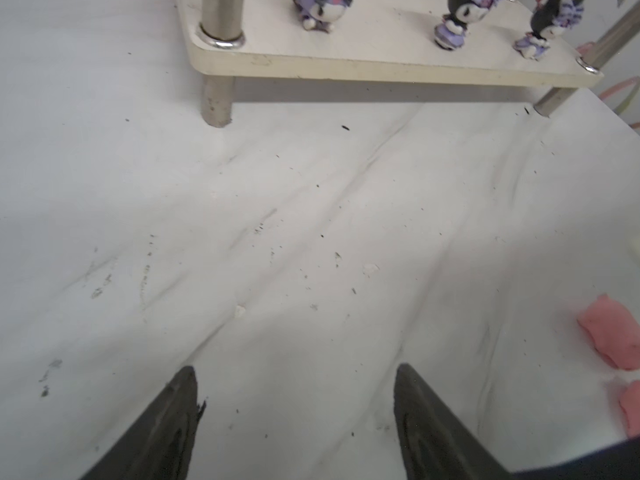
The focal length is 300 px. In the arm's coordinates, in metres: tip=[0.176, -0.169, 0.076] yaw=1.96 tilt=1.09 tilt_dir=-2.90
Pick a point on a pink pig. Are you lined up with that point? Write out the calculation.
Pink pig: pixel (624, 345)
Where the gripper would land if it went straight down: (257, 403)
Gap right in the picture: about 0.255 m
Gap up in the picture: about 0.033 m
Picture right, in the arm's axes = (cos(yaw), sin(yaw)) = (cos(1.96), sin(1.96)) = (-0.379, 0.925)
Picture up, in the arm's axes = (-sin(yaw), cos(yaw)) = (-0.925, -0.379)
Move = gap right * picture right + gap up * picture up = 0.255 * (-0.379, 0.925) + 0.033 * (-0.925, -0.379) = (-0.127, 0.223) m
New position = tip + move = (0.176, -0.169) + (-0.127, 0.223) = (0.049, 0.054) m
Length of the move = sqrt((-0.127)^2 + 0.223^2) = 0.257 m
Lined up (within 0.02 m)? 0.257 >= 0.02, so no
